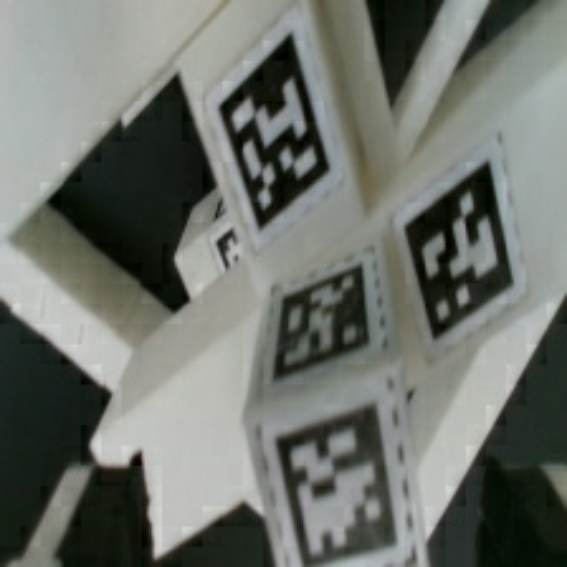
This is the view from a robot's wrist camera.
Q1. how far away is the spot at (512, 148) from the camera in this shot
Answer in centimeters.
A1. 8.9cm

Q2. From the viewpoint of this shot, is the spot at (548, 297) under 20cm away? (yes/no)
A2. yes

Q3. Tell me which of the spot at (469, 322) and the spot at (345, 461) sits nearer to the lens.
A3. the spot at (345, 461)

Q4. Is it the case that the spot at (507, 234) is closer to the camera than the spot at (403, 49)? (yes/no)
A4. yes

